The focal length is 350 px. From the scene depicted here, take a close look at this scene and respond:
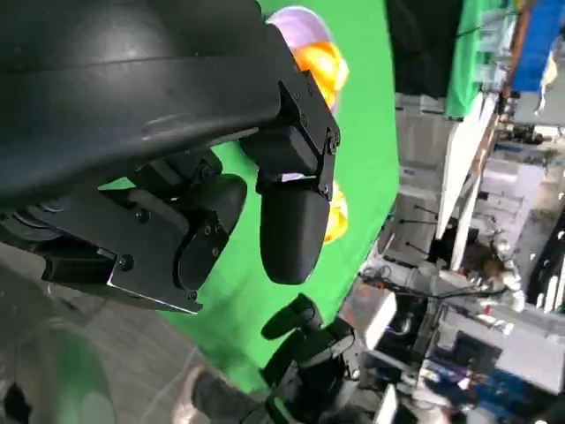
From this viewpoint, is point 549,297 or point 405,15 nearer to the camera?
point 405,15

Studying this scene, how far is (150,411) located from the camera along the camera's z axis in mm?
1330

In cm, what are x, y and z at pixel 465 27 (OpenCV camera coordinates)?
(44.7, -46.7, 86.3)

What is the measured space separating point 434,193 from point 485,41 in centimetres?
59.2

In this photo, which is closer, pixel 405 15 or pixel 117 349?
pixel 405 15

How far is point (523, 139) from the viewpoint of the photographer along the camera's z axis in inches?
152.18

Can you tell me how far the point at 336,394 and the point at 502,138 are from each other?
450.1 cm

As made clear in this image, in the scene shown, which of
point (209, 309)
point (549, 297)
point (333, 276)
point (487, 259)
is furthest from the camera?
point (549, 297)

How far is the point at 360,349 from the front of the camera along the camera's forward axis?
1.175ft

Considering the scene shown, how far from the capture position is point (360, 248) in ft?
2.594

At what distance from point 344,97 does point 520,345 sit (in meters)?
1.810

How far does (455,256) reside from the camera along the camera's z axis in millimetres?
2000

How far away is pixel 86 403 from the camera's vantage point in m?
0.369

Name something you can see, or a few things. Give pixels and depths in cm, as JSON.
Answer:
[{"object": "plate", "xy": [297, 20], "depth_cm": 39.3}, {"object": "loose bread", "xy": [335, 222], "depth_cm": 53.6}]

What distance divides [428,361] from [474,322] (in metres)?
0.373

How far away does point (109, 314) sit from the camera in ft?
3.630

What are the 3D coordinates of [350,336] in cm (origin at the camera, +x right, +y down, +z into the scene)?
(6.0, 11.8, 33.4)

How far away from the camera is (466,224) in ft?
6.366
